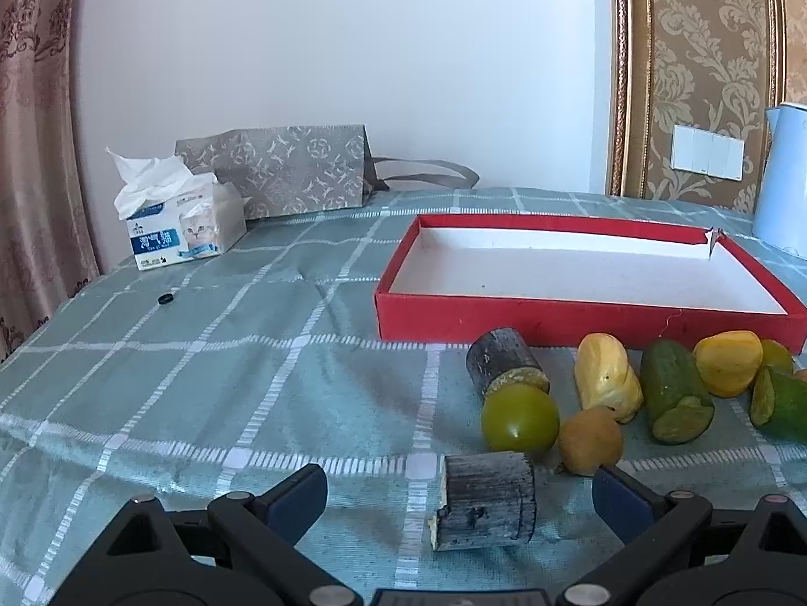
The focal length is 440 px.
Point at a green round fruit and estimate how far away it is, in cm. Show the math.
Location: (518, 414)
Edges: (481, 414), (559, 423)
Size in pixels = √((559 − 481)² + (423 − 414)²) = 79 px
Physical size ≈ 3.3 cm
Distance from the camera = focal length × physical size ÷ size in pixels = 440 × 3.3 ÷ 79 = 18.4 cm
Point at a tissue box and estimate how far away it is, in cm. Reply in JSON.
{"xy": [202, 222], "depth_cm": 41.2}
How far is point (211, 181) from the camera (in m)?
0.41
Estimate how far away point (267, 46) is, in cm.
64.1
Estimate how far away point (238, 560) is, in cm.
7.4
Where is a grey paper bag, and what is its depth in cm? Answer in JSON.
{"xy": [292, 169], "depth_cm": 51.6}
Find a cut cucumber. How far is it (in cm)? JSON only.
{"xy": [679, 406], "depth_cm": 17.9}
